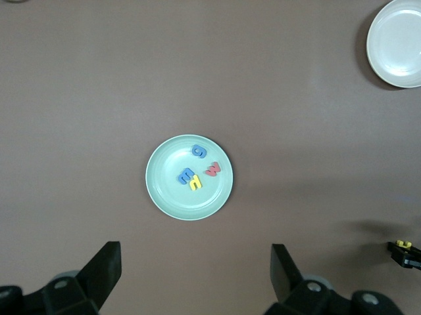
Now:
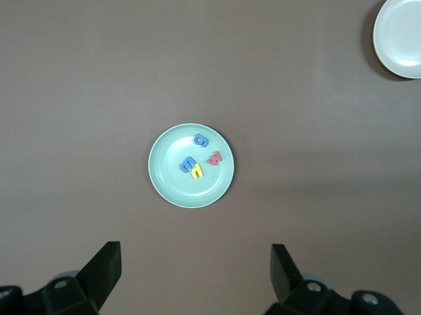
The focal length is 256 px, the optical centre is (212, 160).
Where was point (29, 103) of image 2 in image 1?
[19, 115]
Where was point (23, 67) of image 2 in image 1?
[12, 79]
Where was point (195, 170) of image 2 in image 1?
[194, 181]
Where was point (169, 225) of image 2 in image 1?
[167, 238]
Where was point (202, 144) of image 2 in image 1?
[200, 155]
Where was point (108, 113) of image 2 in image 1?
[103, 125]
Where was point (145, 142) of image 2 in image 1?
[141, 154]
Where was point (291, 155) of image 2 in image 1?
[289, 164]
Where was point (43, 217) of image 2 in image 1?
[35, 234]
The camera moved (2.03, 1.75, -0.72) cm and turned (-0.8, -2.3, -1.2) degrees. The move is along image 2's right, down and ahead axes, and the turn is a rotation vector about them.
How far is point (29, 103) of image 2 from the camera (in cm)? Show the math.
Same point in image 1: (19, 115)
Lens distortion: small
Without the rotation = (19, 115) rotated by (0.8, 2.3, 1.2) degrees = (35, 109)
Parallax in x = 35 − 29 = 6 px, too small to triangulate
Estimated depth ≈ 61.0 cm
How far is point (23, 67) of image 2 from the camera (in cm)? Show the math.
Same point in image 1: (12, 79)
Lens distortion: small
Without the rotation = (12, 79) rotated by (0.8, 2.3, 1.2) degrees = (29, 74)
Parallax in y = 74 − 67 = 7 px, too small to triangulate
Estimated depth ≈ 60.1 cm
